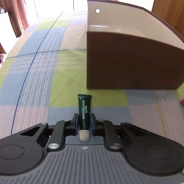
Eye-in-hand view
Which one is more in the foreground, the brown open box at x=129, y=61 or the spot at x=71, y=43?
brown open box at x=129, y=61
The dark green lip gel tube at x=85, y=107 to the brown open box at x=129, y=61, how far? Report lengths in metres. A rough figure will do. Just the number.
0.09
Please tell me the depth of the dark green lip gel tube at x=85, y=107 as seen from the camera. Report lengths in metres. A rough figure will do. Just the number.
0.15
